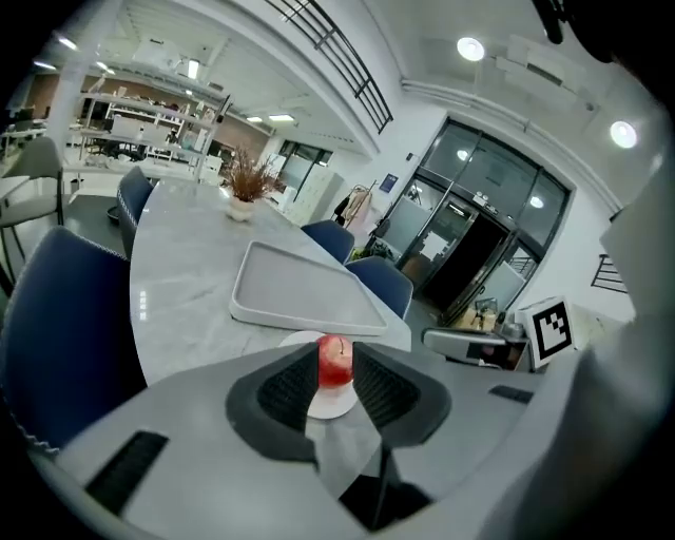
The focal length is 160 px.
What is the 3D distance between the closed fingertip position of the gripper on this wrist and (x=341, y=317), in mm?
283

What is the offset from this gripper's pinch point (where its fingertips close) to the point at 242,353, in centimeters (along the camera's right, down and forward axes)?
(-14.8, 7.4, 9.1)

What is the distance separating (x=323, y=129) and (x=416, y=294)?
484.8 centimetres

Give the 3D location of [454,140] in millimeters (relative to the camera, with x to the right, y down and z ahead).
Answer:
(2870, -3121, 2744)

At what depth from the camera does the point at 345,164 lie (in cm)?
399.4

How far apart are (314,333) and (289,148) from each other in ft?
23.35

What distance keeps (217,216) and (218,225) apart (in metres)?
0.07

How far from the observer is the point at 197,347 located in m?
0.17

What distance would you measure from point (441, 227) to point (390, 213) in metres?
1.25

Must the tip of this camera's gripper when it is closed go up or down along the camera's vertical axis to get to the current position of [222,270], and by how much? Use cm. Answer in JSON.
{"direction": "up", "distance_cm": 4.9}

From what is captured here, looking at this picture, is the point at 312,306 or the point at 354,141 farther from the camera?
the point at 354,141

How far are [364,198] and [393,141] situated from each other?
6.110 feet

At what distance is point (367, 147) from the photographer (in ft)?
10.51

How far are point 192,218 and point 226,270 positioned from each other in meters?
0.27

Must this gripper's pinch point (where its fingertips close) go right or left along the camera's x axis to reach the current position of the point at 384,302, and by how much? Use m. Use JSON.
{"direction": "right", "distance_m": 0.232}

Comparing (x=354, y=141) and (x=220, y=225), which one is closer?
(x=220, y=225)

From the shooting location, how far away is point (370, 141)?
3143mm

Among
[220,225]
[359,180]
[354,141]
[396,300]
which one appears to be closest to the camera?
[220,225]

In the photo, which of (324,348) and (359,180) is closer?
(324,348)

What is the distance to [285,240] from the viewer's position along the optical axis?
2.026 ft

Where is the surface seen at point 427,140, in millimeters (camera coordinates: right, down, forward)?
(2129, -2983, 2839)

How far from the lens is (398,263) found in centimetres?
372.0

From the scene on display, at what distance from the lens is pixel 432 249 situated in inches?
129.09

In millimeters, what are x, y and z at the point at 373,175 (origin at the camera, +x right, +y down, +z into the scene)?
(930, -2307, 3592)

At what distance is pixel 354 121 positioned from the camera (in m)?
2.52

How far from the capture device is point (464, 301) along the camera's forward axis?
251.1 cm

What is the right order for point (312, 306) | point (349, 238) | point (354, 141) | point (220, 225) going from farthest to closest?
point (354, 141)
point (349, 238)
point (220, 225)
point (312, 306)
